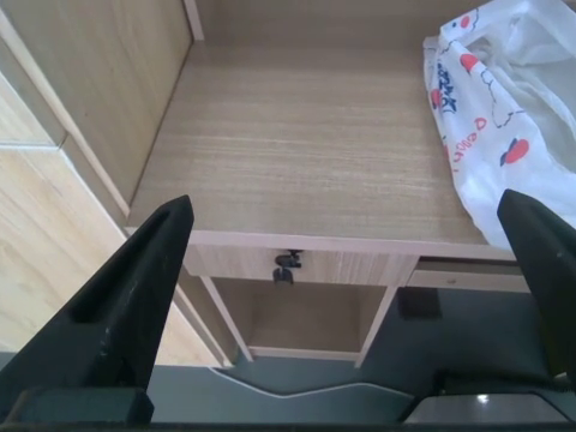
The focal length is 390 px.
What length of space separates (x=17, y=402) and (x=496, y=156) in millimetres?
361

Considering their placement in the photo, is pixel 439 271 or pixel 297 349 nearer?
pixel 439 271

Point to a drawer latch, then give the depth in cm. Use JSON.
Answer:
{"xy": [282, 264], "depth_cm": 42.3}

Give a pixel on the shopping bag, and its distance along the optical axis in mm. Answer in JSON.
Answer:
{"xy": [547, 120], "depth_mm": 435}

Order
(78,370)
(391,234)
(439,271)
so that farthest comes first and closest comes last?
(439,271), (391,234), (78,370)

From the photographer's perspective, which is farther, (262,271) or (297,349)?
(297,349)

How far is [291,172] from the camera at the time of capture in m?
0.424

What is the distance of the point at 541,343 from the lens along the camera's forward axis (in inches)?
38.20

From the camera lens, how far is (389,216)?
390 millimetres

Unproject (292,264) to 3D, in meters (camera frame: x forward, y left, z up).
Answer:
(0.423, -0.005, -0.053)

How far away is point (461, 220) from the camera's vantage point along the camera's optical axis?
1.267 feet

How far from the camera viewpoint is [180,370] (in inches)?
38.12

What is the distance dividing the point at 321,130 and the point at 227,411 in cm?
73.6

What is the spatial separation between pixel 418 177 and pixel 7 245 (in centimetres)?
46.0

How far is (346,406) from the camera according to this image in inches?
35.65

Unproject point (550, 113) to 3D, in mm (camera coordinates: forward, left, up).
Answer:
(436, -301, 118)

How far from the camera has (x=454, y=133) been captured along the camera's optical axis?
1.268ft

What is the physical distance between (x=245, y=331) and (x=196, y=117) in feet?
1.702

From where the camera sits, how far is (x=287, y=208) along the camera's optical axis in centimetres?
39.8
